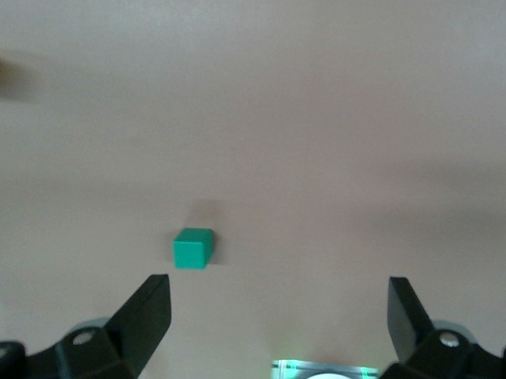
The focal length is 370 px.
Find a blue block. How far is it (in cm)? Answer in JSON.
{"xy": [194, 244], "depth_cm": 58.1}
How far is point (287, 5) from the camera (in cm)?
53.9
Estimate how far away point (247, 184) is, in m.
0.605
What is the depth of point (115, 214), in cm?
62.3
